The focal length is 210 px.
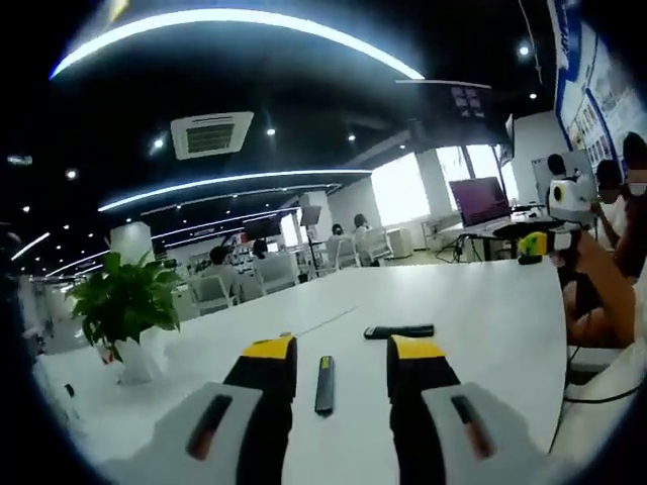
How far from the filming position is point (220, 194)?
499.9cm

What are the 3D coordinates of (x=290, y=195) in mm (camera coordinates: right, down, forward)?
(-1397, -1494, 6097)

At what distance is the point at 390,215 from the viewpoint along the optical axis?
18.174 ft

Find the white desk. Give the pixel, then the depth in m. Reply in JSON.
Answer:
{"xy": [486, 303], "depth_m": 0.402}

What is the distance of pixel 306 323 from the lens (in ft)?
1.962

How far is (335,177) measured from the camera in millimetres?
5736

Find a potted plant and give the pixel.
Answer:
(123,303)

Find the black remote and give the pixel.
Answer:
[399,331]

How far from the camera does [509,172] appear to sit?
3.118 m

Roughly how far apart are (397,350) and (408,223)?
5.390 meters

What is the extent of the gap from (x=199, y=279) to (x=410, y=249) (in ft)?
14.427

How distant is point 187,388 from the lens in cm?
29.1

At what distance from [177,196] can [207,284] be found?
3.457 metres

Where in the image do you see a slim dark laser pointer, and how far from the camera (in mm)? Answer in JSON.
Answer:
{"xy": [325, 385], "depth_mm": 283}

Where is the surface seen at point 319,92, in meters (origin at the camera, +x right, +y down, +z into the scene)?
(-0.245, -2.101, 2.362)

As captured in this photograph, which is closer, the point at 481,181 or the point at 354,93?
the point at 481,181

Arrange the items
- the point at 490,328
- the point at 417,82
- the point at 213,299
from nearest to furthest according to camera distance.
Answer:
the point at 490,328
the point at 417,82
the point at 213,299

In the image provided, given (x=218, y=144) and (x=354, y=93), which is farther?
(x=354, y=93)

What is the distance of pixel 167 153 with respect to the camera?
2306 millimetres

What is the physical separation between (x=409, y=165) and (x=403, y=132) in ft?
3.485

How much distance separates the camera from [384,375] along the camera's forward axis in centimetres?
29.4
